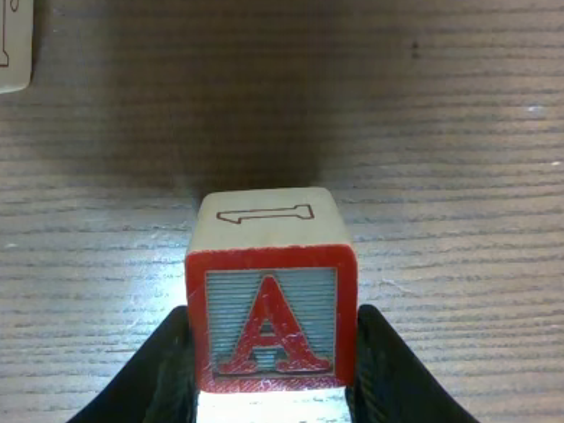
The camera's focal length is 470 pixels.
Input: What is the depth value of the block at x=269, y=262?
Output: 3 in from the camera.
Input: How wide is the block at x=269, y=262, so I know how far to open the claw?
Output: My estimate is 1 in.
